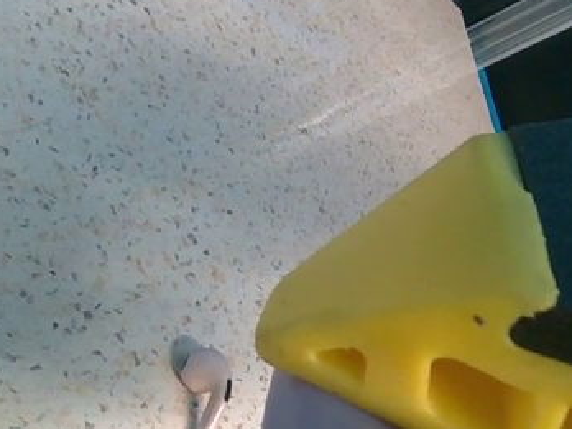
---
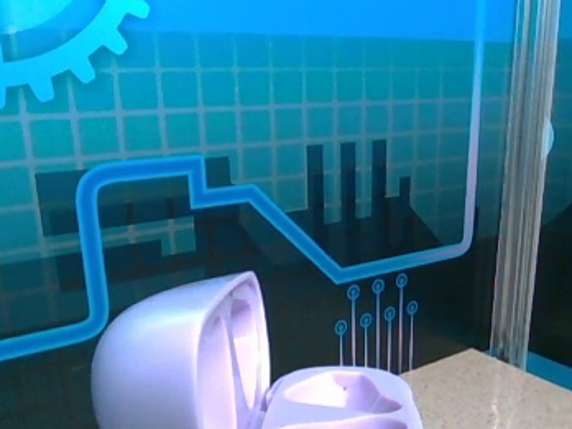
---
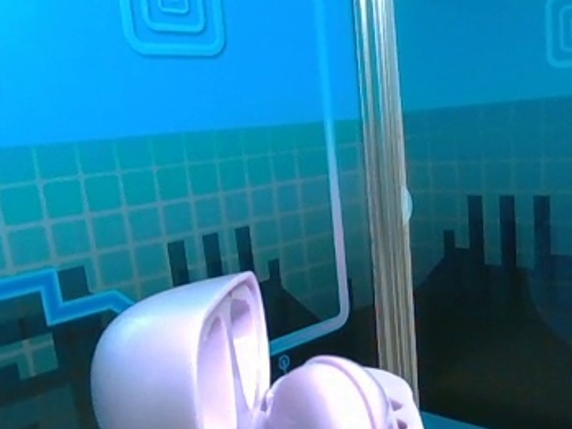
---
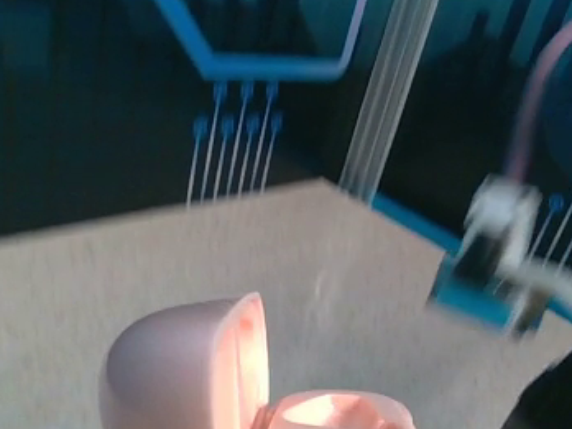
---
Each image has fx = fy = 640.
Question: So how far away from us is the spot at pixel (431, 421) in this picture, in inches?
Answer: 18.0 in

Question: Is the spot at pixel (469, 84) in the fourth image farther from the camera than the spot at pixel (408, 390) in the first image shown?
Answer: yes

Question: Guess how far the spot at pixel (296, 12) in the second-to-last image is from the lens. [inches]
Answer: 30.1 in

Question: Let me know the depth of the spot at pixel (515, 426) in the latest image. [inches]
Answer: 7.6 in

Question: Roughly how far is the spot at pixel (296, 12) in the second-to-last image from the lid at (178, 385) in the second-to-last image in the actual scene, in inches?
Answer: 29.3 in

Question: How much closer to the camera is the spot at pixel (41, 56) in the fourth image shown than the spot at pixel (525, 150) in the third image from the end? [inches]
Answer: 11.6 in

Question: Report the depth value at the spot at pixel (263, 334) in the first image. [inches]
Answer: 3.1 in

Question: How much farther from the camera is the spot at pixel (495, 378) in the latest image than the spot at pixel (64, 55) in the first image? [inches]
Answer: 11.9 in

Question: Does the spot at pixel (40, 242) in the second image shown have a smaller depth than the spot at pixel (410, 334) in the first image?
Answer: no

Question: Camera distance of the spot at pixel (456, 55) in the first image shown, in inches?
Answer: 26.0 in

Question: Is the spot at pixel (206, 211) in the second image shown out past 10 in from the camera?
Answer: yes

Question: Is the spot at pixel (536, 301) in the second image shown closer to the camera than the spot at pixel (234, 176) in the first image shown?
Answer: no

